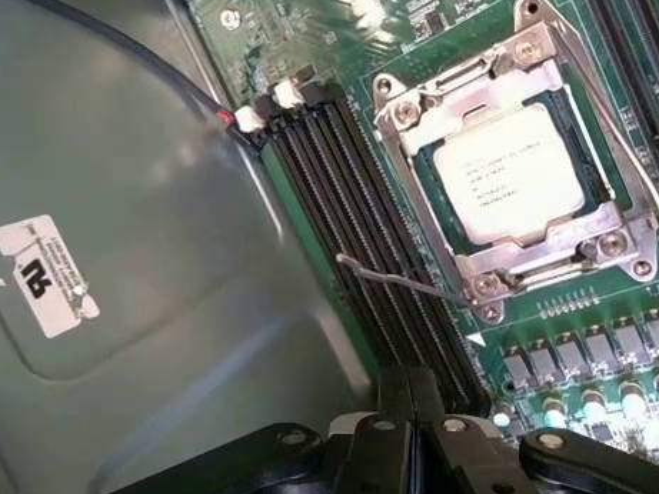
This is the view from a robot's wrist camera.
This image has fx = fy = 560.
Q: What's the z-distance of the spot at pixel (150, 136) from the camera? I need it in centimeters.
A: roughly 19.7 centimeters
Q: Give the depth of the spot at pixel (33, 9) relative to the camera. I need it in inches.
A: roughly 6.8 inches
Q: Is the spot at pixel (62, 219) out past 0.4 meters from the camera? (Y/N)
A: N
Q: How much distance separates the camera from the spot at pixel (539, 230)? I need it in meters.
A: roughly 0.191 meters
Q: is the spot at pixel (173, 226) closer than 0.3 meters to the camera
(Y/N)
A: Y
